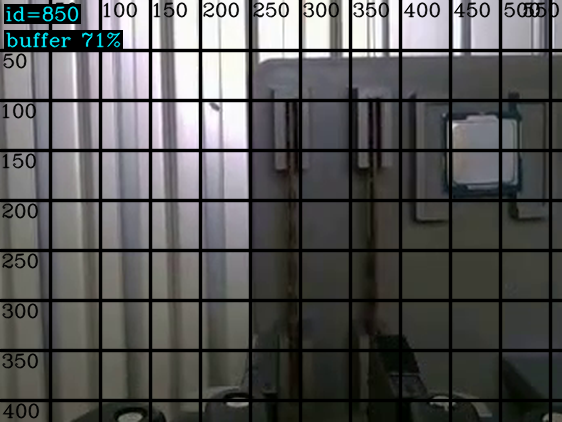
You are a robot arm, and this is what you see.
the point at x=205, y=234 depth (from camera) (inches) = 12
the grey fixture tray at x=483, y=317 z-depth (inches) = 12
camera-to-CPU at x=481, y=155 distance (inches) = 11
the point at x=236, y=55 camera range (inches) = 12
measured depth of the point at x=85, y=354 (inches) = 12
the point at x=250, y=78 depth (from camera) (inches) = 12
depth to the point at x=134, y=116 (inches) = 12
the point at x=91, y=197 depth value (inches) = 12
